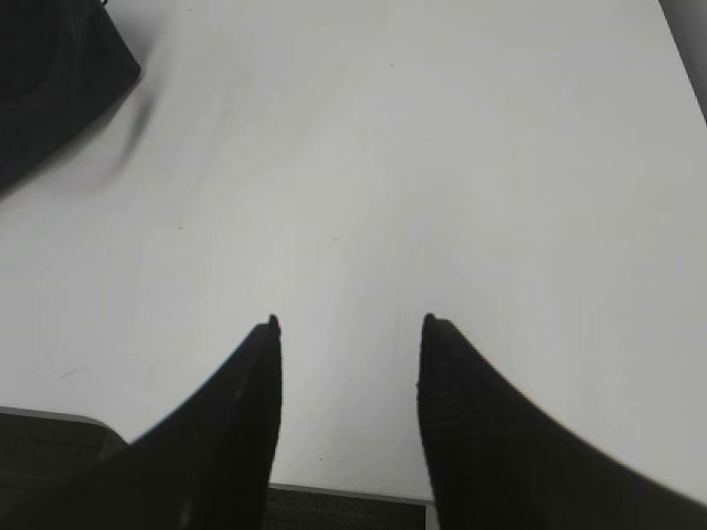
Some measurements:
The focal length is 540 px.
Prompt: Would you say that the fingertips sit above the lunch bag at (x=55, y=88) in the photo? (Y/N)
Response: N

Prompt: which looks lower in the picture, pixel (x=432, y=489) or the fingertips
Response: pixel (x=432, y=489)

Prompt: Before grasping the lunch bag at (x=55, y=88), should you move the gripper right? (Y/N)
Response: N

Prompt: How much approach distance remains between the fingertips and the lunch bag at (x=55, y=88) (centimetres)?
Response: 28.8

